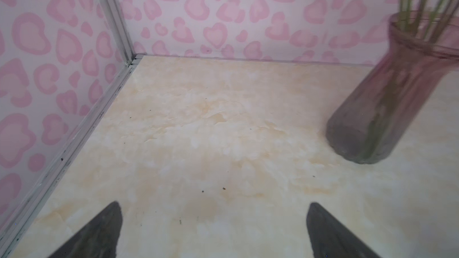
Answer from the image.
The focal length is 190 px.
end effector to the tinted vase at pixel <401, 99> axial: 16.6 centimetres.
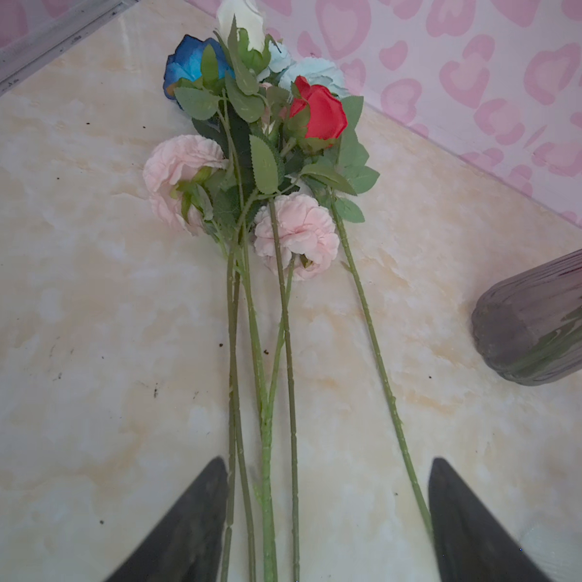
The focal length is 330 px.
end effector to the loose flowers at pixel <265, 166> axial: 21.6 centimetres.
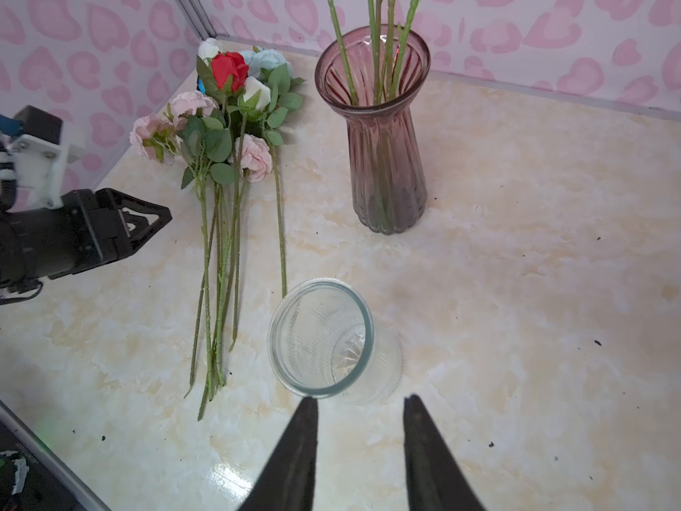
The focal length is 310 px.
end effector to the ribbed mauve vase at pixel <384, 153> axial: 23.7 centimetres.
